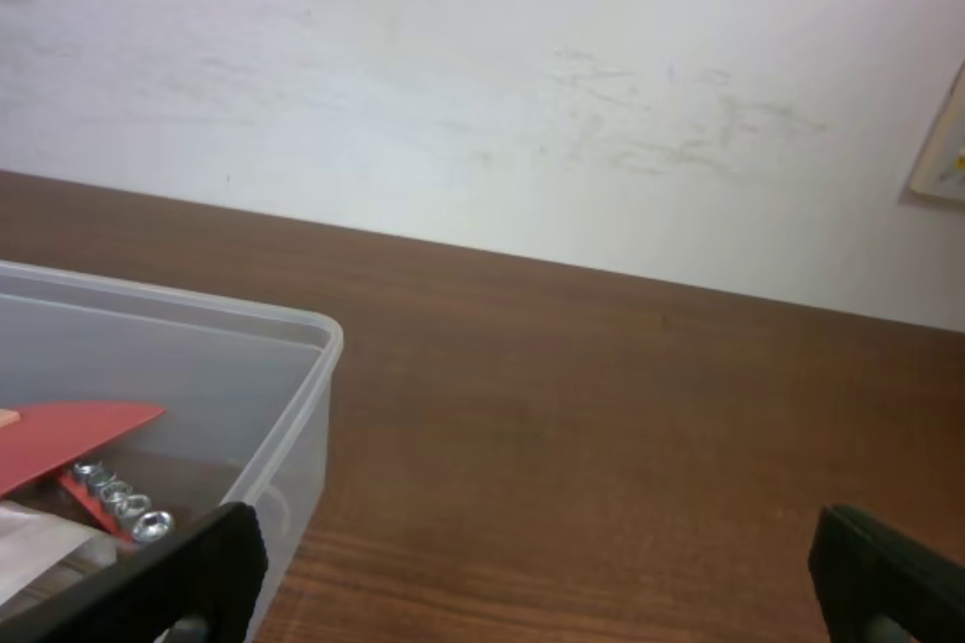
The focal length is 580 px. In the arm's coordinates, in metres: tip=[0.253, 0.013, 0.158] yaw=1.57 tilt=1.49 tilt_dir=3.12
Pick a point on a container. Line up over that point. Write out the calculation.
Container: pixel (77, 336)
Going straight down, the gripper lands: below the picture
Gap right in the picture ≈ -0.211 m
Gap up in the picture ≈ 0.176 m
Picture right, in the arm's axes = (cos(yaw), sin(yaw)) = (cos(1.57), sin(1.57)) = (0.001, 1.000)
Picture up, in the arm's axes = (-sin(yaw), cos(yaw)) = (-1.000, 0.001)
Move = gap right × picture right + gap up × picture up = -0.211 × (0.001, 1.000) + 0.176 × (-1.000, 0.001) = (-0.176, -0.211) m
Goal = tip + move = (0.253, 0.013) + (-0.176, -0.211) = (0.077, -0.198) m
Distance to move = √((-0.176)² + (-0.211)²) = 0.275 m
Lined up to begin with (within 0.02 m)? 0.275 ≥ 0.02, so no
